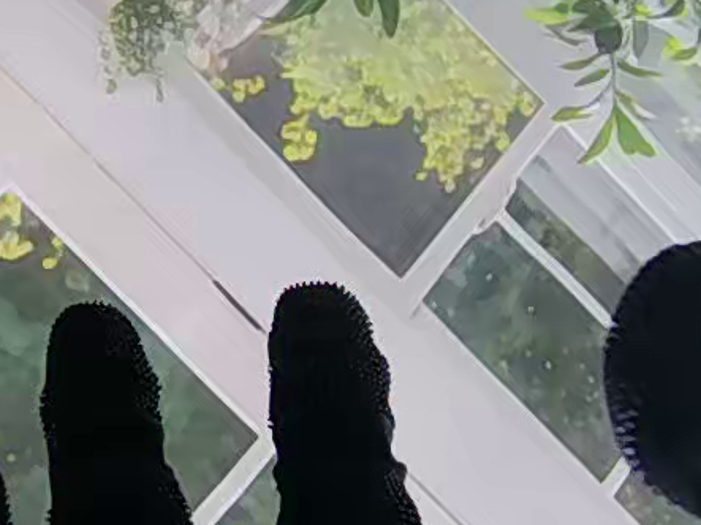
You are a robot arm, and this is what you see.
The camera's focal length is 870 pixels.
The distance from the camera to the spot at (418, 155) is 0.579 metres.
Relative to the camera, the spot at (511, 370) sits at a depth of 0.585 metres.
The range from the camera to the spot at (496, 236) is 0.595 metres.
